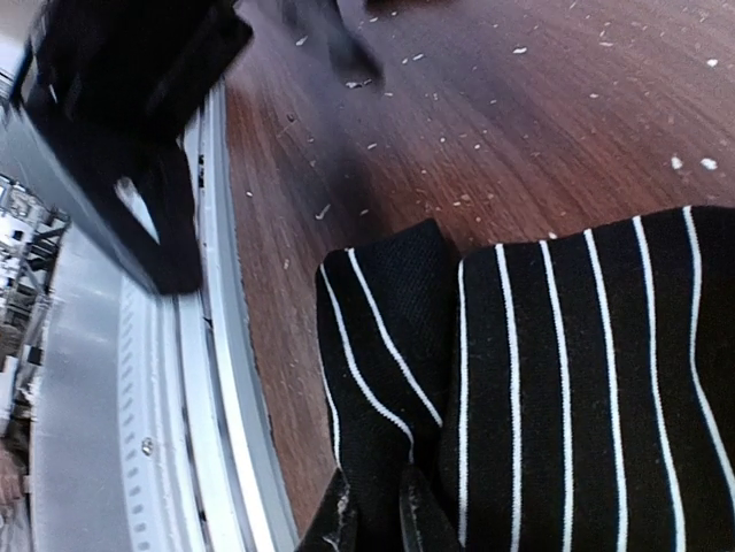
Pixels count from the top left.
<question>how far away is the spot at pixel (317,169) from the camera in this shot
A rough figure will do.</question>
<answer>0.17 m</answer>
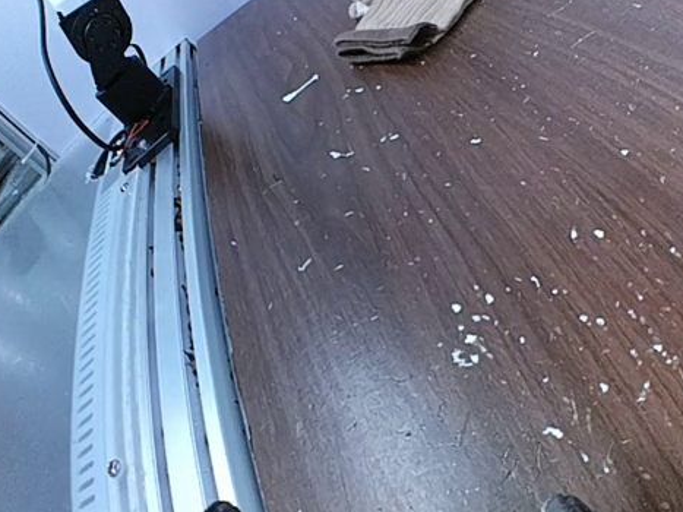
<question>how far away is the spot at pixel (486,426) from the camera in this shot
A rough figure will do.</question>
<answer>0.15 m</answer>
